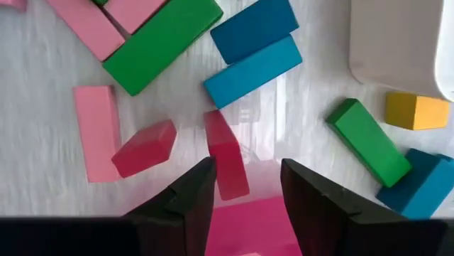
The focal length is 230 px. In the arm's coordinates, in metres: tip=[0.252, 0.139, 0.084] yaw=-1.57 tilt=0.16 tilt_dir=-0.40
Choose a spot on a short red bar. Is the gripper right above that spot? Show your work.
Short red bar: pixel (225, 163)
Spot straight below the gripper: (233, 126)
Error right in the picture ≈ -0.011 m
Error up in the picture ≈ 0.001 m
Picture right, in the arm's axes = (cos(yaw), sin(yaw)) = (cos(-1.57), sin(-1.57)) = (0.001, -1.000)
Picture up, in the arm's axes = (-sin(yaw), cos(yaw)) = (1.000, 0.001)
Move = error right × picture right + error up × picture up = -0.011 × (0.001, -1.000) + 0.001 × (1.000, 0.001) = (0.001, 0.011) m
New position = tip + move = (0.252, 0.139) + (0.001, 0.011) = (0.253, 0.150) m
Distance to move = √(0.001² + 0.011²) = 0.011 m
Lined up (within 0.02 m)? 0.011 < 0.02, so yes
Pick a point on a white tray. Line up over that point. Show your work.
White tray: pixel (397, 43)
Spot straight below the gripper: (233, 126)
Error right in the picture ≈ 0.098 m
Error up in the picture ≈ 0.063 m
Picture right, in the arm's axes = (cos(yaw), sin(yaw)) = (cos(-1.57), sin(-1.57)) = (0.001, -1.000)
Picture up, in the arm's axes = (-sin(yaw), cos(yaw)) = (1.000, 0.001)
Move = error right × picture right + error up × picture up = 0.098 × (0.001, -1.000) + 0.063 × (1.000, 0.001) = (0.063, -0.098) m
New position = tip + move = (0.252, 0.139) + (0.063, -0.098) = (0.315, 0.041) m
Distance to move = √(0.063² + (-0.098)²) = 0.117 m
Lined up to begin with (within 0.02 m)? 0.117 ≥ 0.02, so no
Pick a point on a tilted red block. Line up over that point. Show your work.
Tilted red block: pixel (143, 150)
Spot straight below the gripper: (233, 126)
Error right in the picture ≈ -0.057 m
Error up in the picture ≈ 0.001 m
Picture right, in the arm's axes = (cos(yaw), sin(yaw)) = (cos(-1.57), sin(-1.57)) = (0.001, -1.000)
Picture up, in the arm's axes = (-sin(yaw), cos(yaw)) = (1.000, 0.001)
Move = error right × picture right + error up × picture up = -0.057 × (0.001, -1.000) + 0.001 × (1.000, 0.001) = (0.001, 0.057) m
New position = tip + move = (0.252, 0.139) + (0.001, 0.057) = (0.253, 0.196) m
Distance to move = √(0.001² + 0.057²) = 0.057 m
Lined up to begin with (within 0.02 m)? 0.057 ≥ 0.02, so no
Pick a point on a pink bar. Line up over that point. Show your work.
Pink bar: pixel (96, 131)
Spot straight below the gripper: (233, 126)
Error right in the picture ≈ -0.106 m
Error up in the picture ≈ 0.002 m
Picture right, in the arm's axes = (cos(yaw), sin(yaw)) = (cos(-1.57), sin(-1.57)) = (0.001, -1.000)
Picture up, in the arm's axes = (-sin(yaw), cos(yaw)) = (1.000, 0.001)
Move = error right × picture right + error up × picture up = -0.106 × (0.001, -1.000) + 0.002 × (1.000, 0.001) = (0.002, 0.106) m
New position = tip + move = (0.252, 0.139) + (0.002, 0.106) = (0.254, 0.245) m
Distance to move = √(0.002² + 0.106²) = 0.106 m
Lined up to begin with (within 0.02 m)? 0.106 ≥ 0.02, so no
